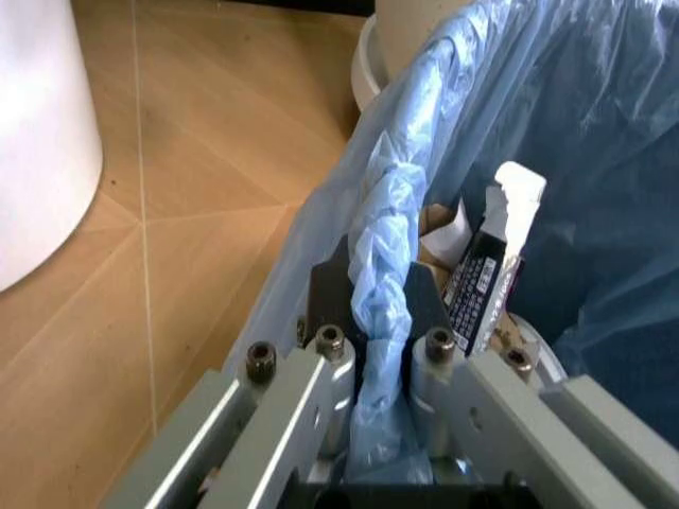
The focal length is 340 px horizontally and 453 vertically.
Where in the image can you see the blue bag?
(384, 264)

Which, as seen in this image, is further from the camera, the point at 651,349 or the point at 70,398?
the point at 70,398

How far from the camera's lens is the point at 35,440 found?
0.337 m

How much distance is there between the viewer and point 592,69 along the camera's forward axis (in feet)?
0.542

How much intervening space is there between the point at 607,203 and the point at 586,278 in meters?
0.041

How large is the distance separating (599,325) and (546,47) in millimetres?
134

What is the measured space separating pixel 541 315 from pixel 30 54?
46.3cm

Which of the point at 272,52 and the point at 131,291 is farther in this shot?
the point at 272,52

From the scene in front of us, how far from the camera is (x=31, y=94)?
0.323 m

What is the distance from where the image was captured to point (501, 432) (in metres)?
0.069

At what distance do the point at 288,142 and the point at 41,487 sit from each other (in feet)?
1.539

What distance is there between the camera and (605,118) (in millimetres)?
174

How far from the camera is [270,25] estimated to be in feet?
2.481

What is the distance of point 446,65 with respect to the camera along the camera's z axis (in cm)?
13.1

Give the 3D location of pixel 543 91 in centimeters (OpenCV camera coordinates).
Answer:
(10.6, -6.3, 17.7)

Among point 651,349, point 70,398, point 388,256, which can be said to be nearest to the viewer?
point 388,256

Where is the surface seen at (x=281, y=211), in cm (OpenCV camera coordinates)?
(-8.8, -5.2, 54.5)

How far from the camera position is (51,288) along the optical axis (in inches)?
15.82
